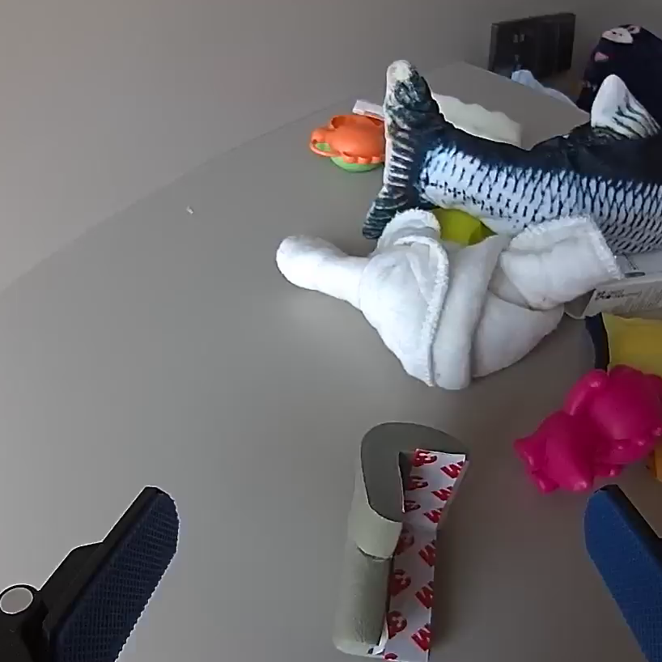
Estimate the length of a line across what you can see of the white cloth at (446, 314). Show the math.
Actual span ≈ 5.9 cm
Edge pixels: (443, 387), (449, 243)
Span in the image = √((449 − 443)² + (387 − 243)²) = 144 px
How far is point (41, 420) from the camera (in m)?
0.211
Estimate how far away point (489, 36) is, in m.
0.443
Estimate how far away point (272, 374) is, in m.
0.226
